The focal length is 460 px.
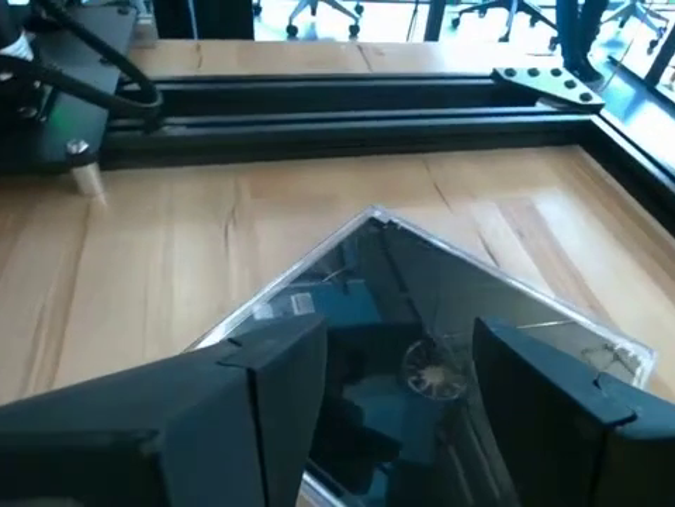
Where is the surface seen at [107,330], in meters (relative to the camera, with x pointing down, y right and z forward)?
(0.029, -0.087, 0.178)

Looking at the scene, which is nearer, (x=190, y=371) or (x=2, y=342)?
(x=190, y=371)

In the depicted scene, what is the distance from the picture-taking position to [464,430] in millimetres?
156

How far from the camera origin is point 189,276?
19.9 centimetres

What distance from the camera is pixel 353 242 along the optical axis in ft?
0.724

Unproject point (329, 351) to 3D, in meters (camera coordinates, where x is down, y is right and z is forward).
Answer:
(0.038, -0.003, 0.176)

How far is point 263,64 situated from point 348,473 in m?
0.305

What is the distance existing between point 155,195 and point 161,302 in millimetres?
71

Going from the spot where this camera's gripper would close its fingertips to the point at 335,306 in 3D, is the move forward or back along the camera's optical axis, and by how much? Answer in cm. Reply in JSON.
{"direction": "forward", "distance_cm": 8.4}

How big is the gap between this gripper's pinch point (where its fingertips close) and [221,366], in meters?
0.053

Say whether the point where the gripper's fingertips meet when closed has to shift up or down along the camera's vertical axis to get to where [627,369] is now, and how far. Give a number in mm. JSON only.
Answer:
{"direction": "down", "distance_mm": 28}

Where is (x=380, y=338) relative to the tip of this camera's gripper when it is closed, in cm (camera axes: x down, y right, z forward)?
(1.5, 0.1, 7.4)

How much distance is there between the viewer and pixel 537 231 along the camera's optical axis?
0.775 ft

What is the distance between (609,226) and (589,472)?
223 millimetres

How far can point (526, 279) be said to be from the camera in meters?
0.211

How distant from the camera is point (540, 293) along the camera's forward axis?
203mm

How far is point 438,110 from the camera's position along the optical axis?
11.25 inches

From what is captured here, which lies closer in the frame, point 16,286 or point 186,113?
point 16,286

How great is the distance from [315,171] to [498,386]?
19.2 centimetres

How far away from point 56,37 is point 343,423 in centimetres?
29.1

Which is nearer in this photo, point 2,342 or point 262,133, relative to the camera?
point 2,342

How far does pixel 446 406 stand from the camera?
0.162 metres

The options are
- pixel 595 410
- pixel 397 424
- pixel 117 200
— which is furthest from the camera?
pixel 117 200

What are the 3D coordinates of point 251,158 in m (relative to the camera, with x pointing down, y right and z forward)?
(-0.053, -0.048, 0.259)

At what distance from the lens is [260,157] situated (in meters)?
0.260

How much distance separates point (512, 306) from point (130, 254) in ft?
0.561

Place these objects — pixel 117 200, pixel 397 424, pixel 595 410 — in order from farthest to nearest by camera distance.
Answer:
pixel 117 200 > pixel 397 424 > pixel 595 410
